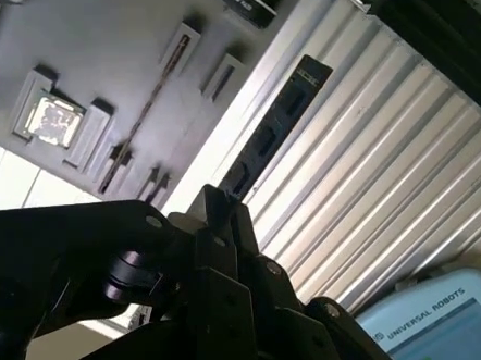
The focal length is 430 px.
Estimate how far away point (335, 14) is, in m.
0.30
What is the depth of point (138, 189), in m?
0.36
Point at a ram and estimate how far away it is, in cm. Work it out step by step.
Location: (278, 127)
Edge pixels: (231, 193), (318, 62)
Size in the image = √((318 - 231)² + (193 - 62)²) = 157 px
Real size ≈ 5.2 cm
Distance = focal length × real size / size in the image = 430 × 5.2 / 157 = 14.2 cm
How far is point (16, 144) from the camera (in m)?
0.34
